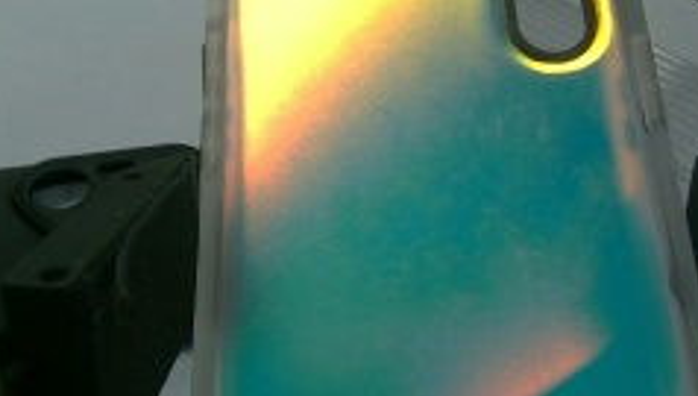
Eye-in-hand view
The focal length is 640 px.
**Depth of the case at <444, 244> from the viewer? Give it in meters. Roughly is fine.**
Approximately 0.08 m.

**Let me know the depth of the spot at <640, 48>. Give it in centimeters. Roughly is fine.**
9 cm or so.

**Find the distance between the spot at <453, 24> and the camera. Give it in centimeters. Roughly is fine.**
Looks like 9 cm.

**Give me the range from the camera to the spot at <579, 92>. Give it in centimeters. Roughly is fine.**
Maybe 9 cm.

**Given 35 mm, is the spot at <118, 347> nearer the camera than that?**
no

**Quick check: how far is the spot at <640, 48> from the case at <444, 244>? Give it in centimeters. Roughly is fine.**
It's about 4 cm.

